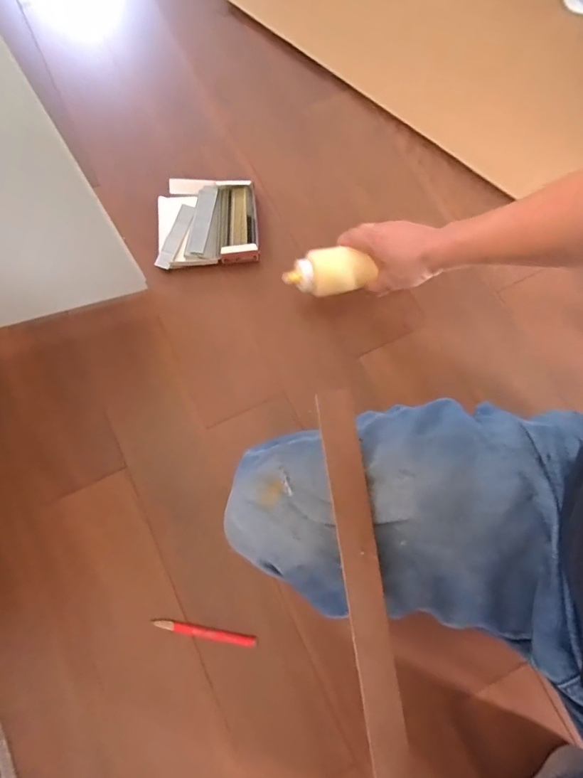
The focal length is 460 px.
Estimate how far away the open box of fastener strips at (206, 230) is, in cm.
72.5
